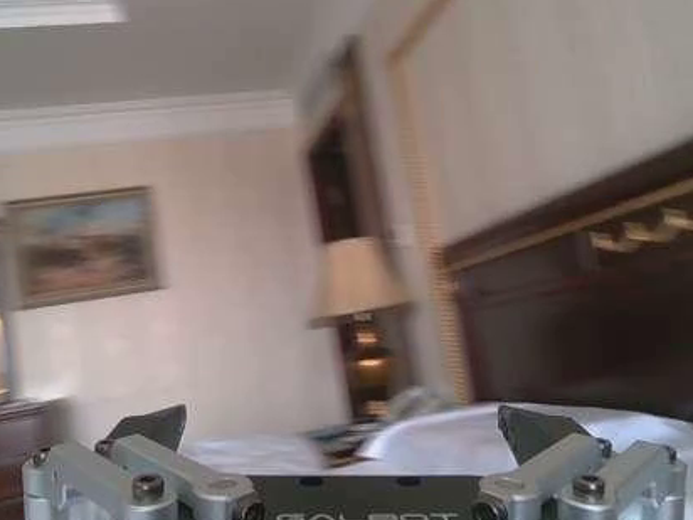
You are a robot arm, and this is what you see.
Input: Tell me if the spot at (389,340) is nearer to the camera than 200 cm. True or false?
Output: False.
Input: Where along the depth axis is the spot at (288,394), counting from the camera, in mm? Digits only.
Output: 3607
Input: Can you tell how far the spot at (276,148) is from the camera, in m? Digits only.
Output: 3.82
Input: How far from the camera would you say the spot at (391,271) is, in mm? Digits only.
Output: 2768
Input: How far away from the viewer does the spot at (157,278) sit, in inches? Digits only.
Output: 138
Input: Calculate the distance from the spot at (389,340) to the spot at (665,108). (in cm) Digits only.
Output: 170
